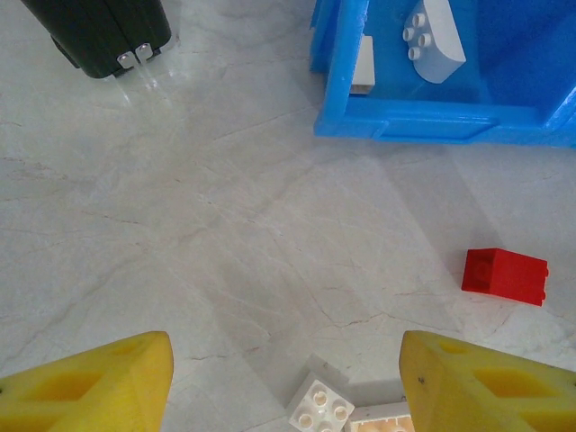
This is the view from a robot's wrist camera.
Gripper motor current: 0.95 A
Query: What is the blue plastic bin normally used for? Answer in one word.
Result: Storage
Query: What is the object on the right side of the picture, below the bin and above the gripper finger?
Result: A red toy brick
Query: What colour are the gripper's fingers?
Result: Yellow
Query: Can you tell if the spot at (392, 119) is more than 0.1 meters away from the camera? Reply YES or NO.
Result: YES
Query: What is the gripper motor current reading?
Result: 0.95 A
